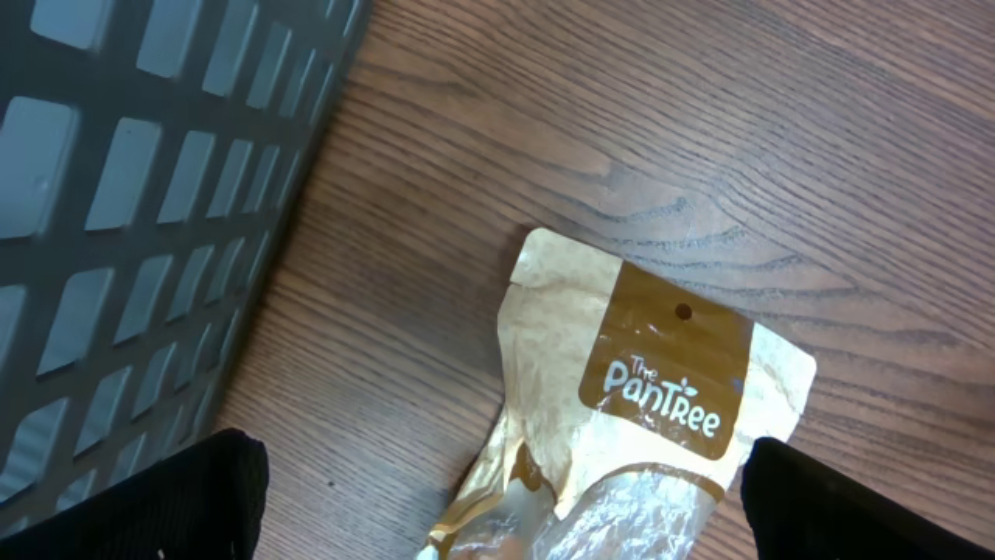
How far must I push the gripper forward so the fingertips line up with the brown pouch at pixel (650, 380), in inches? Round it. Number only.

4

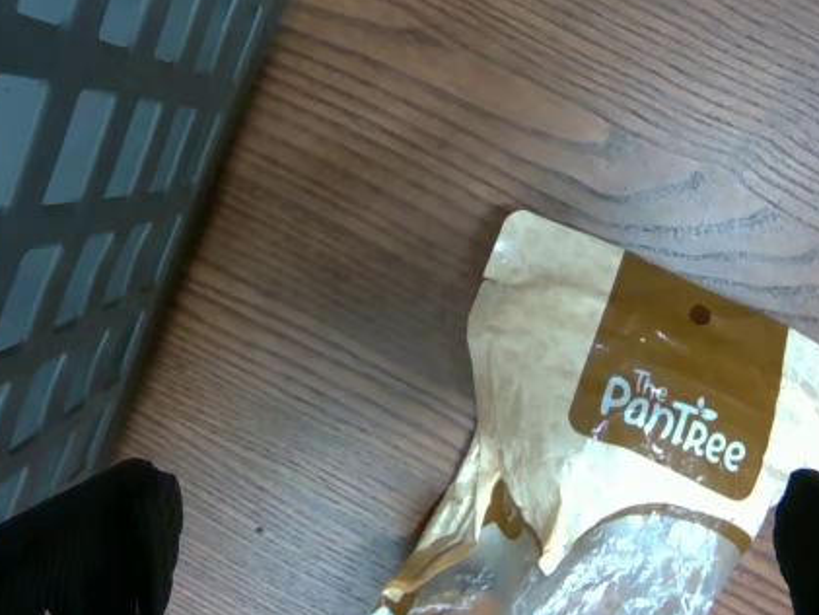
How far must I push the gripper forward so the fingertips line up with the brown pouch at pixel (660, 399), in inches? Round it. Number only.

4

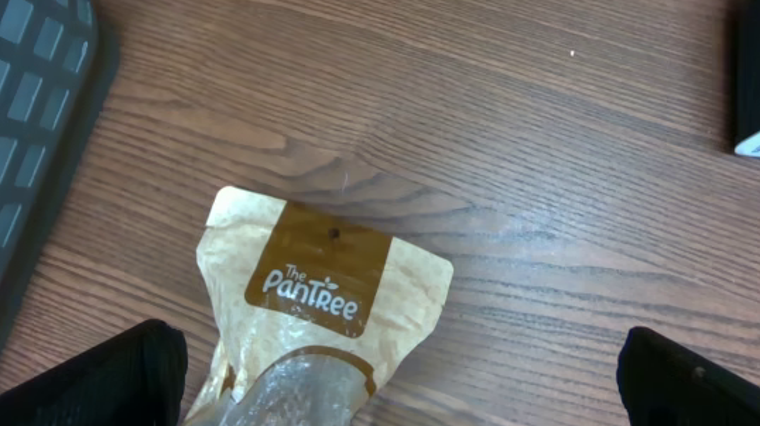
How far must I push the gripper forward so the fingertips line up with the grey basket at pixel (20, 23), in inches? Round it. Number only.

7

